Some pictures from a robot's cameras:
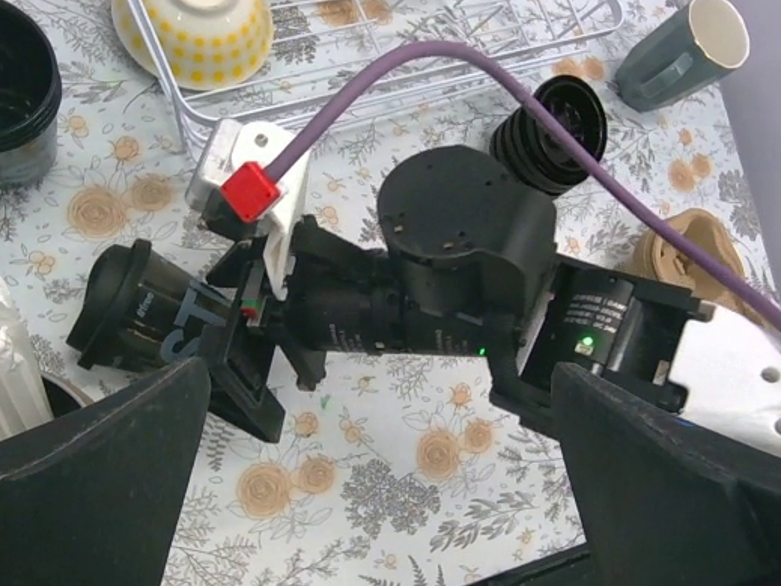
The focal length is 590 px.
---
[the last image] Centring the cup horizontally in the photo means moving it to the left.
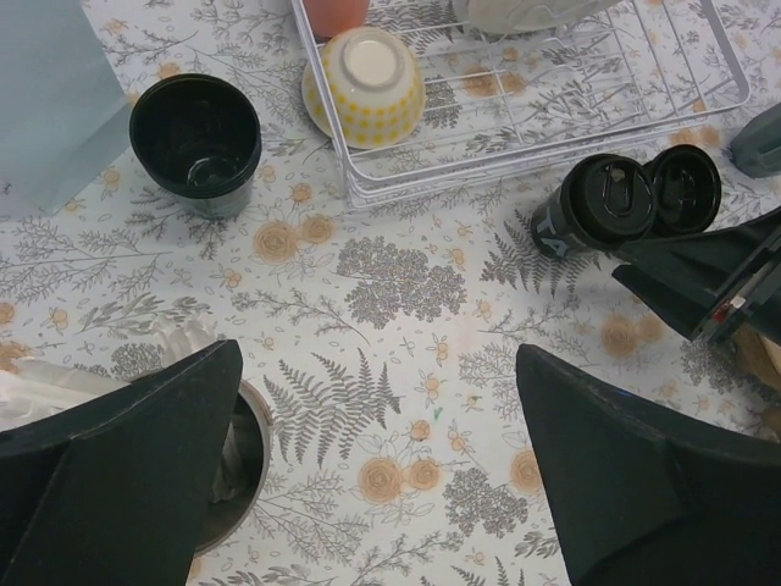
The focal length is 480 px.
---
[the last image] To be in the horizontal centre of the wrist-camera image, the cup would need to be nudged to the right.
